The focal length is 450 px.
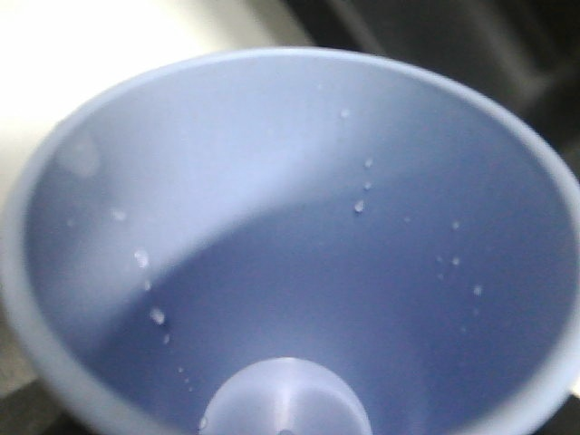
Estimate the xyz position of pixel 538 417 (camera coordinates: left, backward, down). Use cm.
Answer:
(-2.6, -4.7, 2.2)

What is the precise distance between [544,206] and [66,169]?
2.88 inches

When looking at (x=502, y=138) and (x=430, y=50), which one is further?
(x=430, y=50)

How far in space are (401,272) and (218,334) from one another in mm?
42

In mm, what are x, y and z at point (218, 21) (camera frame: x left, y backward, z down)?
(45, -295, -122)

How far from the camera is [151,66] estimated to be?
1.026 ft

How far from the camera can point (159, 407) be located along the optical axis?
67 mm

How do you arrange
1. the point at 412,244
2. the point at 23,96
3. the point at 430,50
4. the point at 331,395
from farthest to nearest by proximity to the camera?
the point at 23,96 > the point at 430,50 > the point at 331,395 > the point at 412,244

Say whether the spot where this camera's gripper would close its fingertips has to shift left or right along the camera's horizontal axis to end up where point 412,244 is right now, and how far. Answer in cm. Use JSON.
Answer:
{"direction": "right", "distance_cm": 2.4}

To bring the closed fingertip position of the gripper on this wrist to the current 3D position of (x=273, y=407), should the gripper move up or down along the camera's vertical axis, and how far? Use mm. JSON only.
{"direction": "down", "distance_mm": 27}

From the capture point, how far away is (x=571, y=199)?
0.193ft

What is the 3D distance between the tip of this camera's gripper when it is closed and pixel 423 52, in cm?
18.4

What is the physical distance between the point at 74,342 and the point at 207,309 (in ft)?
0.145

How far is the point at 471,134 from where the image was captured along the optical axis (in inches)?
3.16

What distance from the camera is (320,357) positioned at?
13.1 centimetres

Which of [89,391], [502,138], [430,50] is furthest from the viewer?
[430,50]

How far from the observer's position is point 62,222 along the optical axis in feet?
0.232

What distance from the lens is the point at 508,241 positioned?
71 millimetres

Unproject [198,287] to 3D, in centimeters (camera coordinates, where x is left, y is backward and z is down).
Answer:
(2.2, -10.8, 2.0)

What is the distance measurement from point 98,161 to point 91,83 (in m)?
0.279

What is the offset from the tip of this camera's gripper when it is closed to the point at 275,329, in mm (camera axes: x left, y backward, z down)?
(6, -13, 4)

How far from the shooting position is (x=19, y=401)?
6.4cm

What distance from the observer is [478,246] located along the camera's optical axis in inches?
3.09

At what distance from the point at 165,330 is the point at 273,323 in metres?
0.037

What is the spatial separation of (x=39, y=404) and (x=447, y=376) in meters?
0.067

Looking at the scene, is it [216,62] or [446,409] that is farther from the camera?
[216,62]
